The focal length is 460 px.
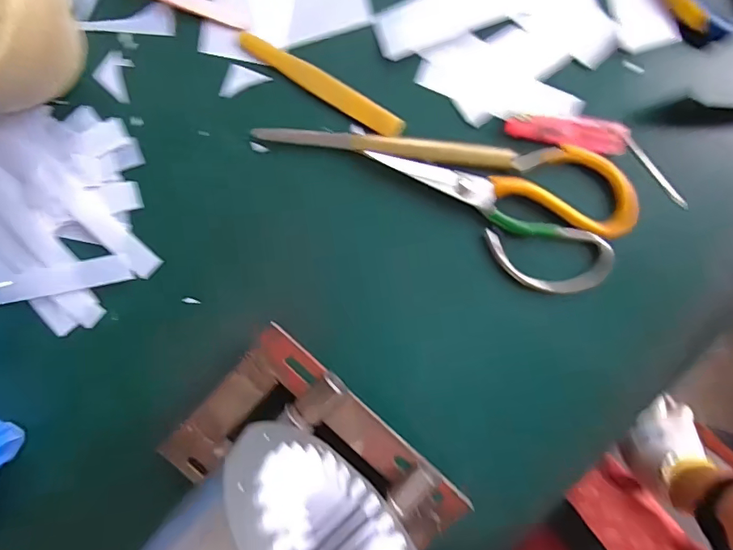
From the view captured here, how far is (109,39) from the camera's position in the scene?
1.093 ft

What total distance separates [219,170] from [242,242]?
0.183 ft

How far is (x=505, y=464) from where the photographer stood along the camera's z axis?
414 millimetres

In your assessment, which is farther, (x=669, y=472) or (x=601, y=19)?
(x=669, y=472)

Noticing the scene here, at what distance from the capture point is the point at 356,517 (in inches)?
10.71

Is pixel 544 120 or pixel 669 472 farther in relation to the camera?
pixel 669 472

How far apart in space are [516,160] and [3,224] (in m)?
0.39

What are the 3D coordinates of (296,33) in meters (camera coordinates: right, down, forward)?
(-0.051, -0.173, 0.333)

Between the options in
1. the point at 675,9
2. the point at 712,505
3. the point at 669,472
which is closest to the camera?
the point at 675,9

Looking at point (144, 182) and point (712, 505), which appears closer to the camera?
point (144, 182)

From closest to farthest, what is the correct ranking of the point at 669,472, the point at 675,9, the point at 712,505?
the point at 675,9, the point at 712,505, the point at 669,472

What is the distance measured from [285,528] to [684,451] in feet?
1.65

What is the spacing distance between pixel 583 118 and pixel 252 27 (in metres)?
0.24

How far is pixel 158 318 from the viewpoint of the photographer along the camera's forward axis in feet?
1.18

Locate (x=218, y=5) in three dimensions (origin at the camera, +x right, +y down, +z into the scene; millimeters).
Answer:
(-106, -193, 331)

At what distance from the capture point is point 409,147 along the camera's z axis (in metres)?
0.33

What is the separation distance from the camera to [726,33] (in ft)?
1.08

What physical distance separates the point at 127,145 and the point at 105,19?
90 millimetres

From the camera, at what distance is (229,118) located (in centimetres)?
33.9

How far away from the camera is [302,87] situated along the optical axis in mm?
334

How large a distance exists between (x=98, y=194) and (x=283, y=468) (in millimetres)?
245

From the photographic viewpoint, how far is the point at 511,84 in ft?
1.09

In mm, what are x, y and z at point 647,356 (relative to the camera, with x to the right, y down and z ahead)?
(227, 66, 381)
